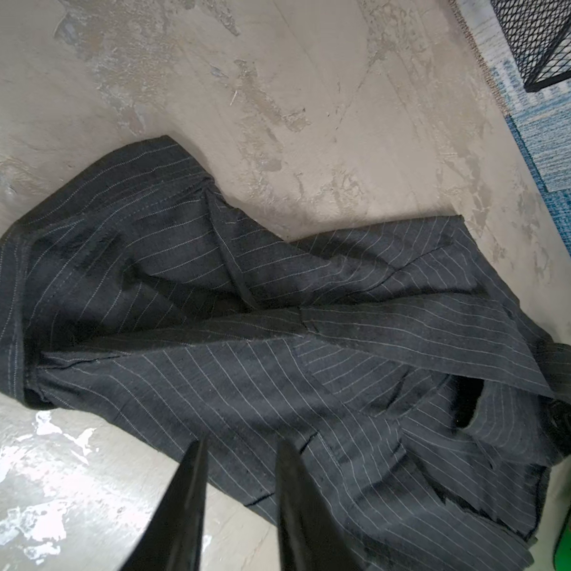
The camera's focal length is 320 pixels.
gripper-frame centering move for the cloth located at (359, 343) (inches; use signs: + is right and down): [3.7, 2.7]
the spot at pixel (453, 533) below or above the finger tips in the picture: below
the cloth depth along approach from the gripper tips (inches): 5.4
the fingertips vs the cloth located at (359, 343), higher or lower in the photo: lower
